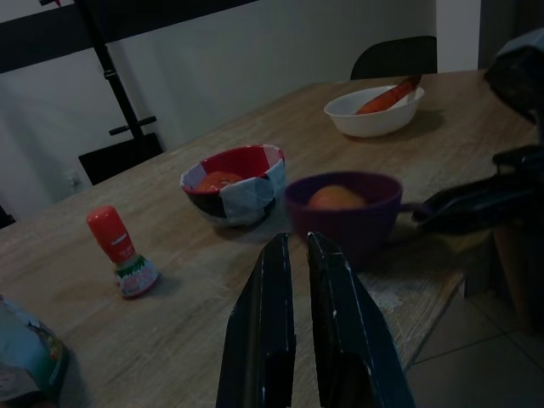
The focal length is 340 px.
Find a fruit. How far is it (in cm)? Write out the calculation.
Pixel: (333, 197)
Edge pixels: (311, 197), (362, 197)
Size in the image = 362 − 311 = 51 px
Physical size ≈ 4.7 cm
Distance = focal length × physical size / size in the image = 340 × 4.7 / 51 = 31.3 cm
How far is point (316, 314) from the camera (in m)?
0.081
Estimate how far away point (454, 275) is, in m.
0.270
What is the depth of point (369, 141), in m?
0.557
